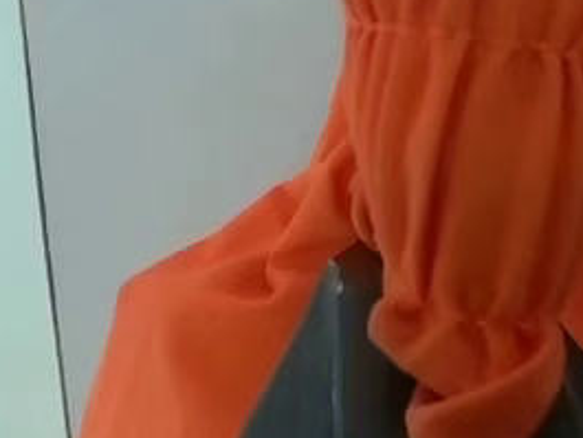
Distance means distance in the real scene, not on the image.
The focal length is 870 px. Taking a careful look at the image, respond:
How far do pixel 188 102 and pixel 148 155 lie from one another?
0.077 ft

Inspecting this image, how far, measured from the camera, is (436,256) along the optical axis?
6.5cm

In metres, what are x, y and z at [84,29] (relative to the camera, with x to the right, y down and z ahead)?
(-0.079, -0.073, 0.334)

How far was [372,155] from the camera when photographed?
0.07 meters

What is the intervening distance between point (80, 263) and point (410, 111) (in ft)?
0.86

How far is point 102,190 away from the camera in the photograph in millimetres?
316

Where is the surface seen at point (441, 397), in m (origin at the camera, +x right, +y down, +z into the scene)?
(0.011, 0.013, 0.065)

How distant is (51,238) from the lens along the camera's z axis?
0.32 metres

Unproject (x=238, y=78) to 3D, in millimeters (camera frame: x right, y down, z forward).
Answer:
(-18, -49, 303)

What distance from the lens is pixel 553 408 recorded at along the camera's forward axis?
6.4 centimetres

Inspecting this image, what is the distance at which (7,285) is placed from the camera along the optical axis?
32.4 cm

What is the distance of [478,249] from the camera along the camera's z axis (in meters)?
0.06

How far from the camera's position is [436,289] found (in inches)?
2.58

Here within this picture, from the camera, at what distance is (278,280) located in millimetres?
107

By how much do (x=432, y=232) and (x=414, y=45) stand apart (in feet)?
0.05
